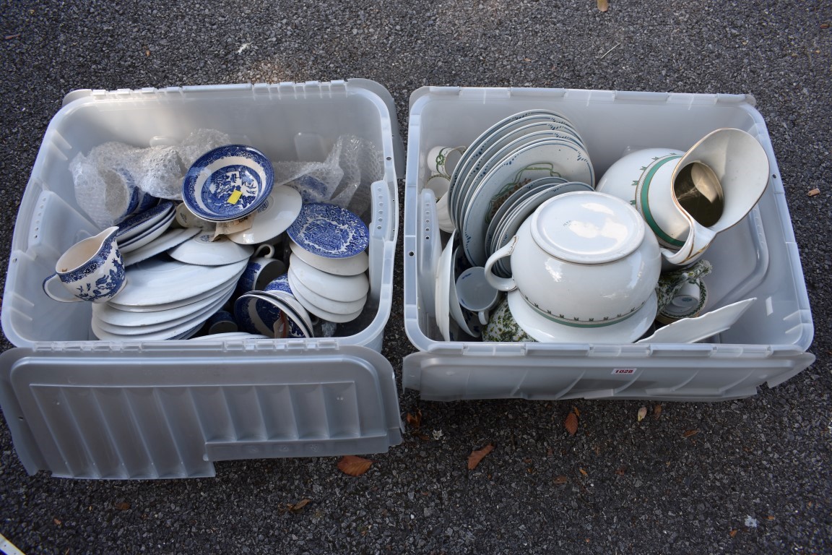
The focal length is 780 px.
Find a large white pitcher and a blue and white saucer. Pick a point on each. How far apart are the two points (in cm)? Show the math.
Large white pitcher: at (692, 190), depth ≈ 108.6 cm
Blue and white saucer: at (228, 183), depth ≈ 123.3 cm
Difference in the image plane ≈ 68.2 cm
Depth difference = 123.3 - 108.6 = 14.7 cm
Total distance = √(difference in the image plane² + depth difference²) = √(68.2² + 14.7²) = 69.8 cm
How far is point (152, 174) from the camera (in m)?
1.20
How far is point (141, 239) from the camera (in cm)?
115.9
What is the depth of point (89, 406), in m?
1.06
